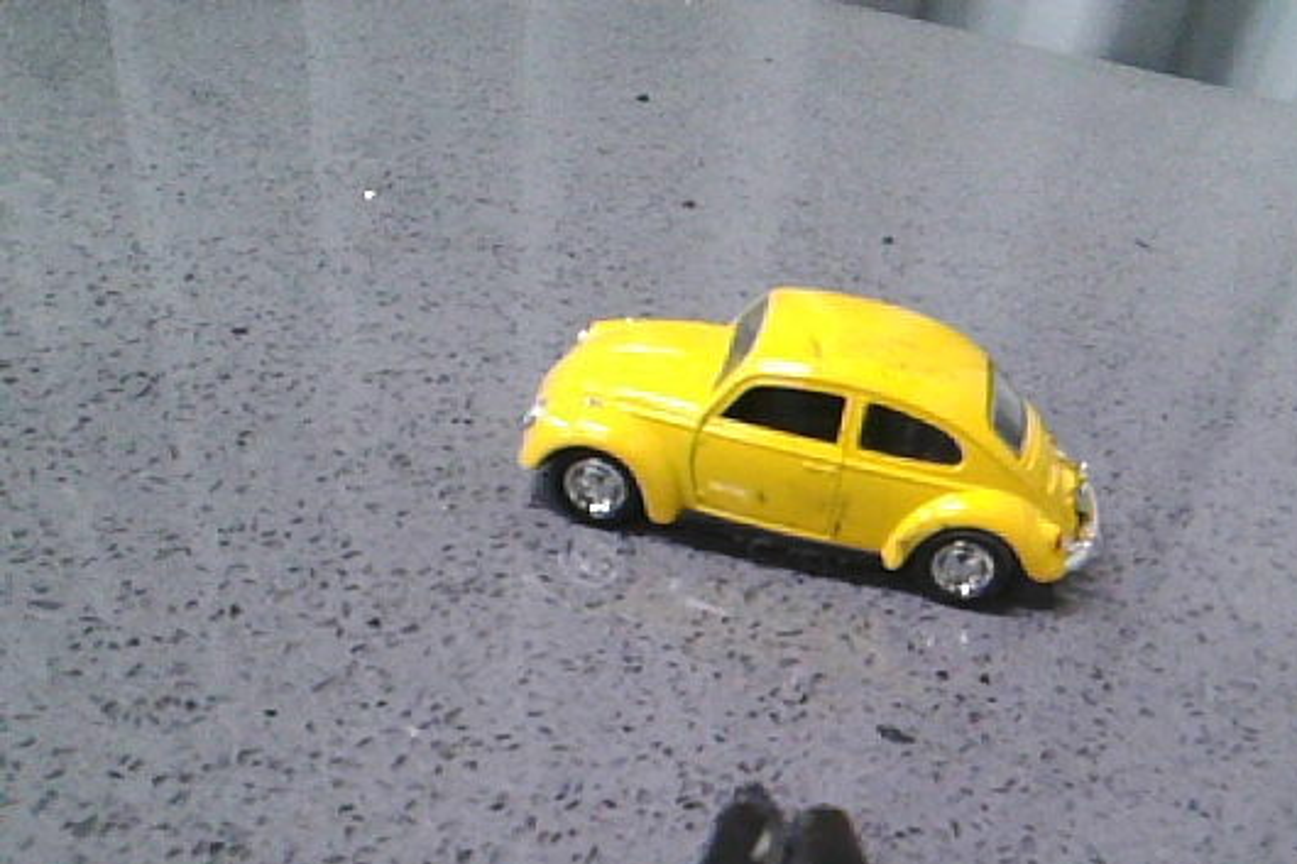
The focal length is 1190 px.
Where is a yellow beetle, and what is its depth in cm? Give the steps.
Position in the image: (828, 417)
Endpoints: (550, 372), (1093, 491)
Size in pixels = √((1093 - 550)² + (491 - 372)²) = 556 px
Real size ≈ 10.4 cm
Depth = focal length × real size / size in pixels = 1190 × 10.4 / 556 = 22.3 cm
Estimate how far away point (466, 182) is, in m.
0.338
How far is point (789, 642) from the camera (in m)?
0.206
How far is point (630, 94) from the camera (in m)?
0.421
